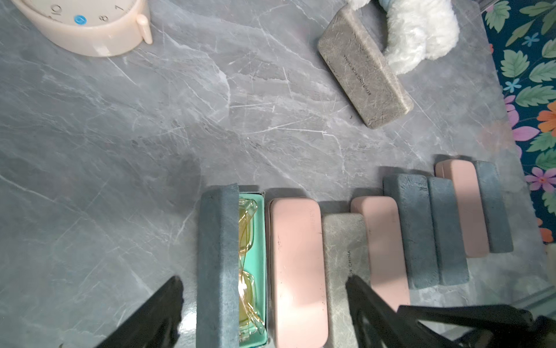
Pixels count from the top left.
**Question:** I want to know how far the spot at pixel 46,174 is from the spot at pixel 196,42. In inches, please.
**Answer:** About 8.8 in

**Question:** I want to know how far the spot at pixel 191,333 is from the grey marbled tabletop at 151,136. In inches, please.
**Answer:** About 8.3 in

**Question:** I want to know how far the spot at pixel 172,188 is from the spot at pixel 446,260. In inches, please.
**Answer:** About 16.4 in

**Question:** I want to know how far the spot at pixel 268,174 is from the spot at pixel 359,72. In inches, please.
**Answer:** About 7.4 in

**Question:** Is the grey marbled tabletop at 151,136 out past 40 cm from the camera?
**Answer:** No

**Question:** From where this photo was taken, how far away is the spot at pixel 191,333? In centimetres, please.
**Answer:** About 20.7 cm

